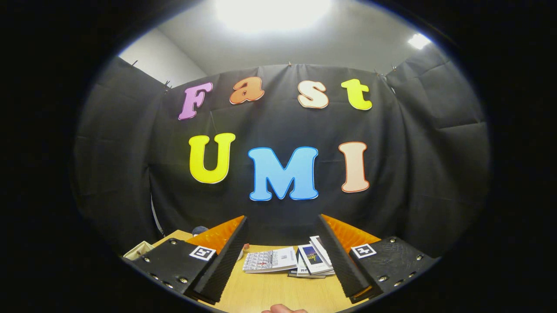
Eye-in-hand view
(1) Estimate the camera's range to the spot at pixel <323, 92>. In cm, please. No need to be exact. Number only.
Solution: 80
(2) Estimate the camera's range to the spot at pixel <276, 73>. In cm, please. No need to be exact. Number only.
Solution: 82
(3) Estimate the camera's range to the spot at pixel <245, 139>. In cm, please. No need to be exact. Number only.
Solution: 77
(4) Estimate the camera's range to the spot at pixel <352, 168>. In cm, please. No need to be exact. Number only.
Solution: 73
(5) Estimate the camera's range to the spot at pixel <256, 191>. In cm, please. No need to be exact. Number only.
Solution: 74
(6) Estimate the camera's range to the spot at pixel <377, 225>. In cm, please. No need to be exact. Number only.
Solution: 69
